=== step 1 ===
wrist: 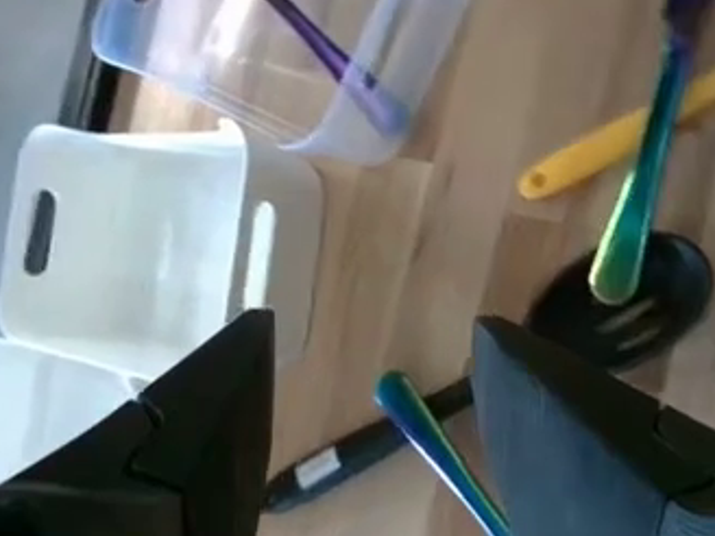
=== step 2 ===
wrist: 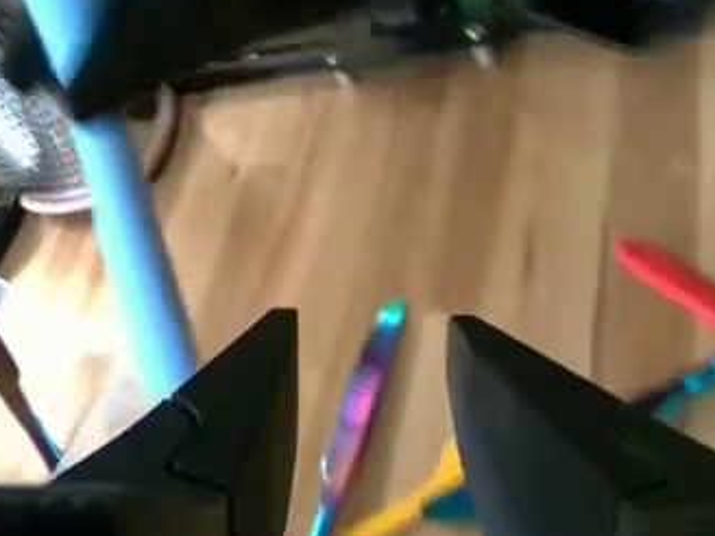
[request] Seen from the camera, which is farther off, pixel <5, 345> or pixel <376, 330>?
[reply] pixel <5, 345>
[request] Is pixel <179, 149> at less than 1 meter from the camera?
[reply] yes
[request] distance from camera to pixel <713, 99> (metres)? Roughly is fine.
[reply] 0.39
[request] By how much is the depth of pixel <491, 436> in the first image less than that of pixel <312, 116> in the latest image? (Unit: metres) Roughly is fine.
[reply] 0.43
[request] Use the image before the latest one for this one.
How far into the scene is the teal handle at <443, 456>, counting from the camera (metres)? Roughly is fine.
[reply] 0.34
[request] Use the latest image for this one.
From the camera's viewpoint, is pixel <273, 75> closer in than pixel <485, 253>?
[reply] no
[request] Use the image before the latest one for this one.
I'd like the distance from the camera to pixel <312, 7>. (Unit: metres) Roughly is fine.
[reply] 0.43
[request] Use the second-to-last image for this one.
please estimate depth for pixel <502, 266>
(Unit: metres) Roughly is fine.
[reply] 0.35
